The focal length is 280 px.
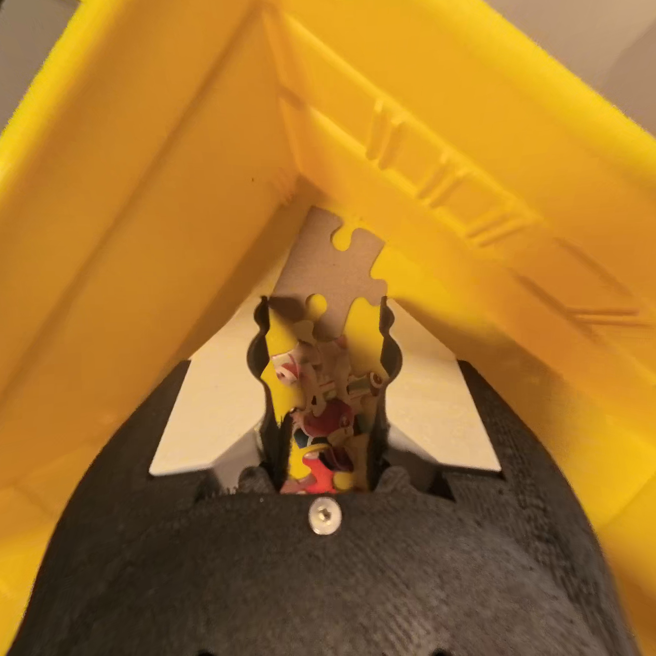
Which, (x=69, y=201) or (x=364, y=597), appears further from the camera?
(x=69, y=201)

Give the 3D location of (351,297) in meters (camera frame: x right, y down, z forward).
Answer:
(0.013, -0.017, 0.154)

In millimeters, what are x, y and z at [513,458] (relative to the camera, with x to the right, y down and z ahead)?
(43, 30, 64)

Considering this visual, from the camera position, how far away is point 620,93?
0.462 feet

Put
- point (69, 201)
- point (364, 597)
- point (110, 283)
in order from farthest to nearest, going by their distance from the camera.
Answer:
1. point (110, 283)
2. point (69, 201)
3. point (364, 597)

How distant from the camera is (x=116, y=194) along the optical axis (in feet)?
0.24

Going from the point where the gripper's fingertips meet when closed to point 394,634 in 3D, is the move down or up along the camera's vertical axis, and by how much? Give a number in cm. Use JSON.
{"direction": "down", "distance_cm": 5.7}

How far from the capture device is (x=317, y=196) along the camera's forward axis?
15.0 centimetres

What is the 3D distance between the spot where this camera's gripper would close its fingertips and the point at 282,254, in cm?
3.6

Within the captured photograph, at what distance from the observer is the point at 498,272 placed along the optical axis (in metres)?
0.11

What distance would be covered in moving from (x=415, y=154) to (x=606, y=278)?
0.213 ft

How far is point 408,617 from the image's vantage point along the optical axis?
1.55 inches

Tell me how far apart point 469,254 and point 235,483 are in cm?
11.3

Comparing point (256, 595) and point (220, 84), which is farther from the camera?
point (220, 84)

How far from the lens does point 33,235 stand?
0.212 feet

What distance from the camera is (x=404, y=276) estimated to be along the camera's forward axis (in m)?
0.15

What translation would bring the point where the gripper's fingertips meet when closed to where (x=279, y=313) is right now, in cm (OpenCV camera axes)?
(-2.8, 0.7, 0.4)

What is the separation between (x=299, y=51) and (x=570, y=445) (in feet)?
0.72

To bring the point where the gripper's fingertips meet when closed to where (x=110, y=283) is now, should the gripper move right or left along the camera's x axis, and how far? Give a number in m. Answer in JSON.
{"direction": "left", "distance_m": 0.073}

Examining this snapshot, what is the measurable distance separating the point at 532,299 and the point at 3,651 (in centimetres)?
21.3

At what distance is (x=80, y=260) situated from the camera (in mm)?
78

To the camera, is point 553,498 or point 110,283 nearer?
point 553,498

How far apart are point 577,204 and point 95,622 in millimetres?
118

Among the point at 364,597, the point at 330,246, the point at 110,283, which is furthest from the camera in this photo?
the point at 330,246

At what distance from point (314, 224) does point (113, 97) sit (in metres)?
0.10

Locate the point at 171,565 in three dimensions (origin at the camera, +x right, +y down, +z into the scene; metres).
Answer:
(-0.025, 0.038, 0.044)

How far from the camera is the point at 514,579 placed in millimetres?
43
